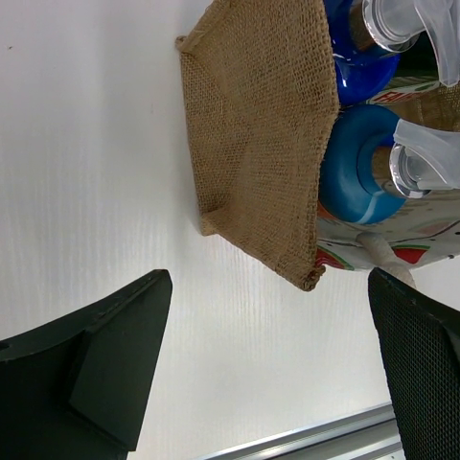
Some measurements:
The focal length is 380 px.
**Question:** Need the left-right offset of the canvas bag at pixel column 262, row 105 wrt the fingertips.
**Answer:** 0.3cm left.

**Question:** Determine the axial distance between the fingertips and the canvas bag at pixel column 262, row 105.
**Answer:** 9.1cm.

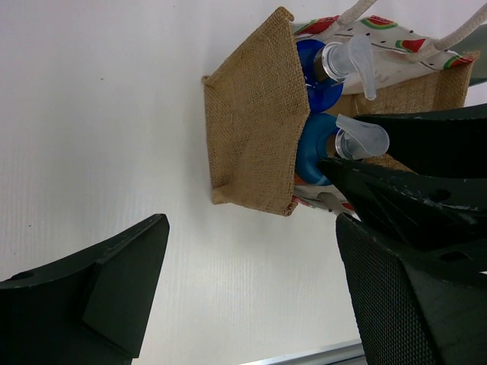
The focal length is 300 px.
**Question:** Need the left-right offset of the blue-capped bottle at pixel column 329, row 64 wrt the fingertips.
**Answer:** 5.2cm right.

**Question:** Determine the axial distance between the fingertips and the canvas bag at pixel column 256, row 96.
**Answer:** 13.2cm.

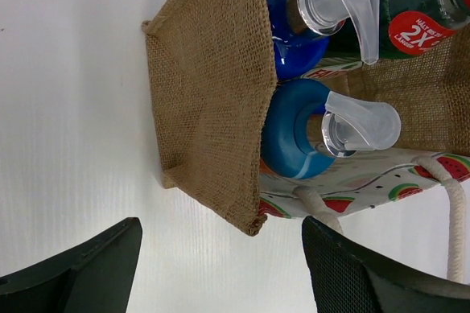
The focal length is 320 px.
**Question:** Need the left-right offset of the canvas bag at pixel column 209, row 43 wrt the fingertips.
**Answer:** 0.6cm left.

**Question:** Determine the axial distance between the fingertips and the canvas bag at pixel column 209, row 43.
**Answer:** 9.6cm.

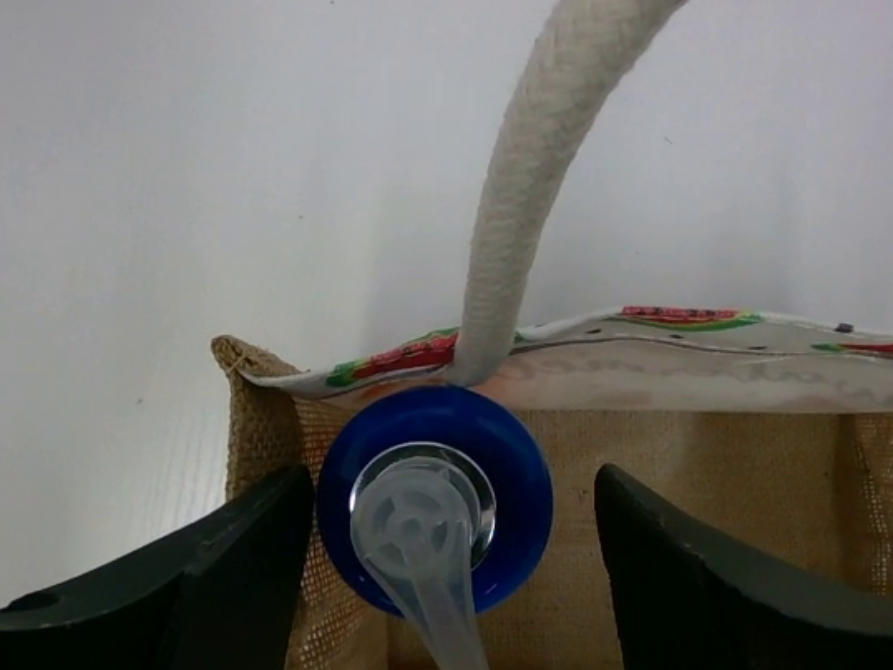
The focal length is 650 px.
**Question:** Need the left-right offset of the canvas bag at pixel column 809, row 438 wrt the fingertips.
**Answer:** 15.1cm right.

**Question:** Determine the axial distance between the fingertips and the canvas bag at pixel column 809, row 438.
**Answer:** 8.1cm.

